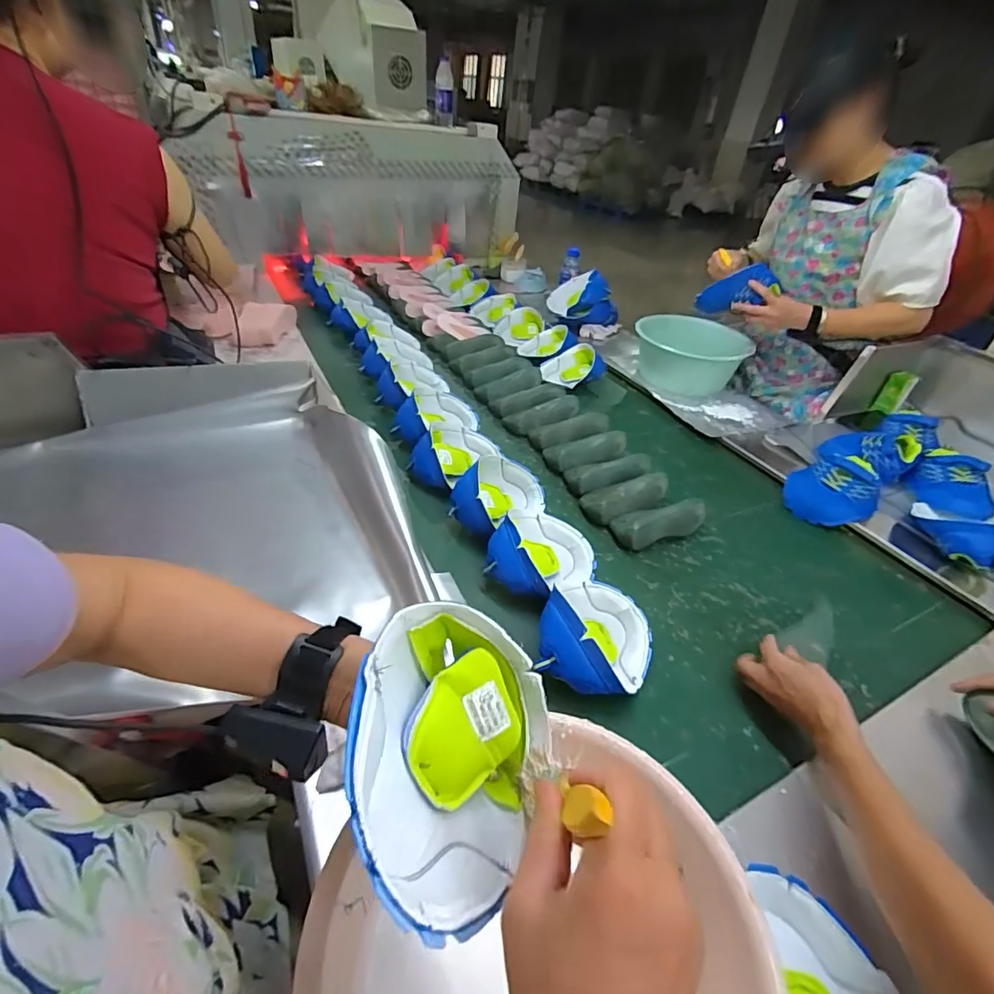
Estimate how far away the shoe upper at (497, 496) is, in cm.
89.1
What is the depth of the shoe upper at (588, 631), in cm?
67.4
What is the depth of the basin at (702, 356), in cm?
144.9
